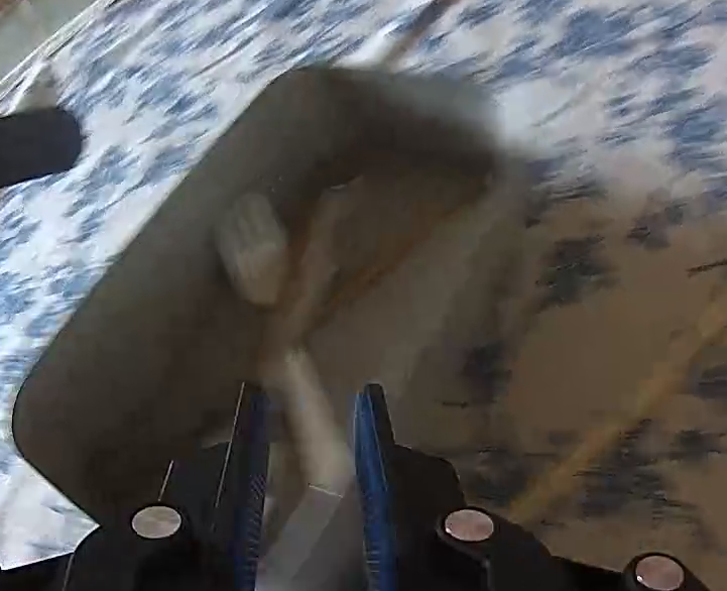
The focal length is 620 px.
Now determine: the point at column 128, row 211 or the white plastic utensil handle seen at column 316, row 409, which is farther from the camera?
point at column 128, row 211
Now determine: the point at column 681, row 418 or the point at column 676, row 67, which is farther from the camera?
point at column 676, row 67
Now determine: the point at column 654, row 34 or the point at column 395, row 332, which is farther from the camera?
point at column 654, row 34
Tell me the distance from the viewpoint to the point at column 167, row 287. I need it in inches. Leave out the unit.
9.6
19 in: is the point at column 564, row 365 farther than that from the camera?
no
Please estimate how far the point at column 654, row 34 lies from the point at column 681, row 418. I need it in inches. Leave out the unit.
9.5
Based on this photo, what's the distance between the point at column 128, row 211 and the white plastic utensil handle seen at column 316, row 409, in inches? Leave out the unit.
6.8
